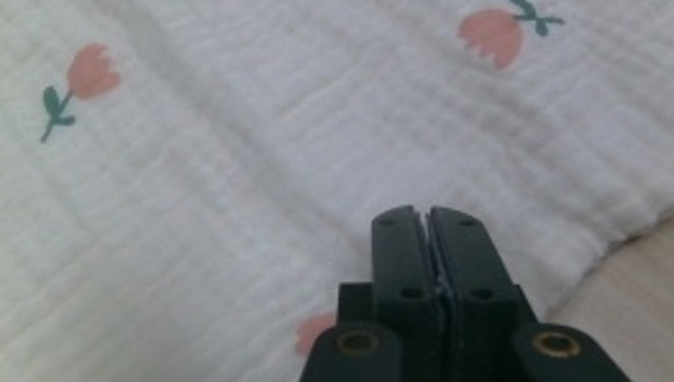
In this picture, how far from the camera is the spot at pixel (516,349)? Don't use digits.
sixty-six millimetres
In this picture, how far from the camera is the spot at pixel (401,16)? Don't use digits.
one hundred thirty-five millimetres
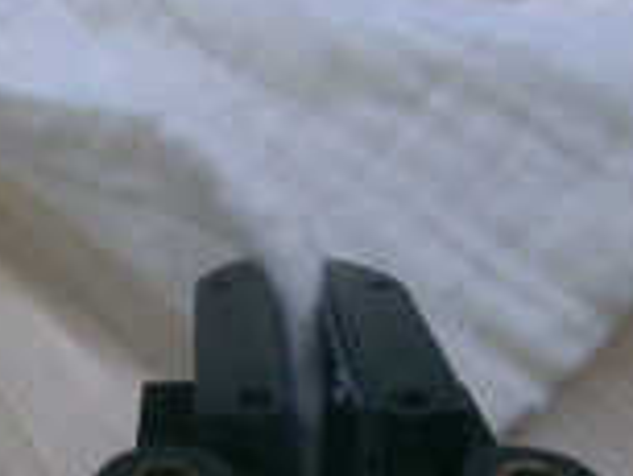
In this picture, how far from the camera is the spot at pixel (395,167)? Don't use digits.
one hundred twenty-nine millimetres
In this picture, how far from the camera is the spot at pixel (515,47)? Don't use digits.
one hundred thirty-four millimetres
